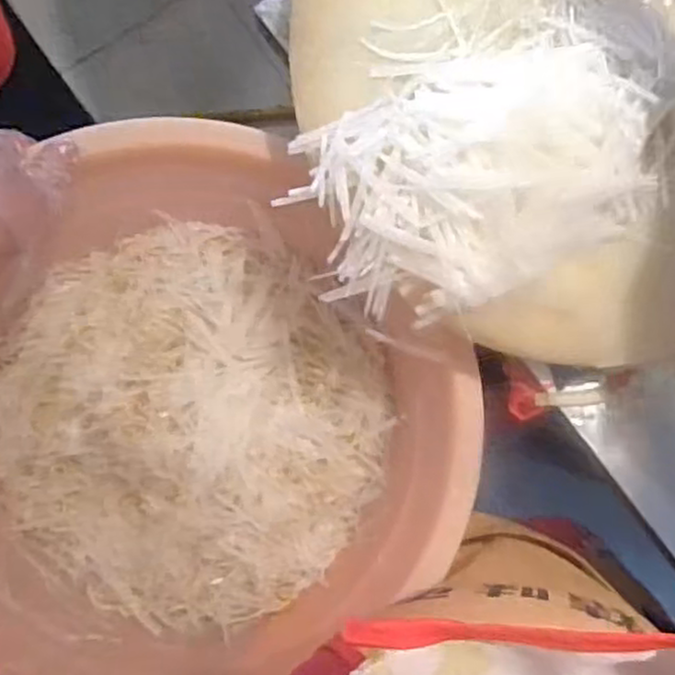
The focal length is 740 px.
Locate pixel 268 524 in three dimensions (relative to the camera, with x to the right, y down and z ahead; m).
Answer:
(-0.054, 0.152, 0.597)

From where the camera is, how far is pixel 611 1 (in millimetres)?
480

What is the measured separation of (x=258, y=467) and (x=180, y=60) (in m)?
0.974

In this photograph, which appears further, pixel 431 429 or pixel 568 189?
pixel 431 429

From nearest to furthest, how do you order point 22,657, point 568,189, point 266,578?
point 568,189, point 22,657, point 266,578

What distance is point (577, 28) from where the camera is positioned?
0.478 metres

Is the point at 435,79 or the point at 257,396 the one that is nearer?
the point at 435,79

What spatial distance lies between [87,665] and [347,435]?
25.5 centimetres

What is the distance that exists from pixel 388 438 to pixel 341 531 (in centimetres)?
9.2

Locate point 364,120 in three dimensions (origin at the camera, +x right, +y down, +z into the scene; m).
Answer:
(0.018, -0.135, 0.465)

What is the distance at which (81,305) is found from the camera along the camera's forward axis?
0.607m

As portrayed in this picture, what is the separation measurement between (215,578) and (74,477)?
0.147 meters

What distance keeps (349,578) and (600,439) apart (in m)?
0.219

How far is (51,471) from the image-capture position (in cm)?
62.1

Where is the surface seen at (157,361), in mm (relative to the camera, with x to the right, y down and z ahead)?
(-146, 21, 615)

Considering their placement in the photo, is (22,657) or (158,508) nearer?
(22,657)

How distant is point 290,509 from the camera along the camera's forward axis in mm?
605

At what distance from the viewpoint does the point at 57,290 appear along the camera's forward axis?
2.025 ft

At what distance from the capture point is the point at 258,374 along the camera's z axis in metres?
0.614

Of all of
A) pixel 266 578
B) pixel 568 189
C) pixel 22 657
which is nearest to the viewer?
pixel 568 189

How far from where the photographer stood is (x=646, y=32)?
1.546 feet

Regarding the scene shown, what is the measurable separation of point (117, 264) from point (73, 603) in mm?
275

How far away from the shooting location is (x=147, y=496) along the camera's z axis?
60.5cm
